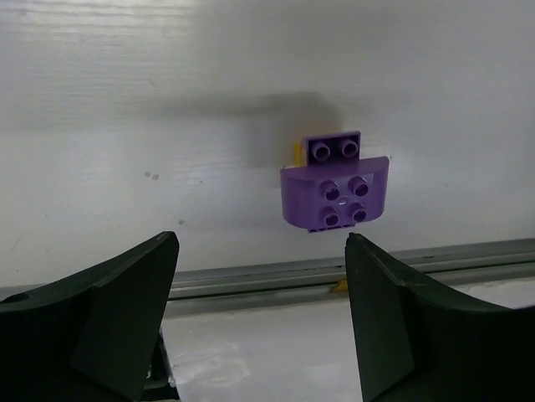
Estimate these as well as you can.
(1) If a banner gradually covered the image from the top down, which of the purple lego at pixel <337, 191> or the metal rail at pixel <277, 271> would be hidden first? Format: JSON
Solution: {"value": "the purple lego"}
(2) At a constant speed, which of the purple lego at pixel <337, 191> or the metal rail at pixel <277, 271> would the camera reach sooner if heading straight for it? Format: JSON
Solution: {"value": "the purple lego"}
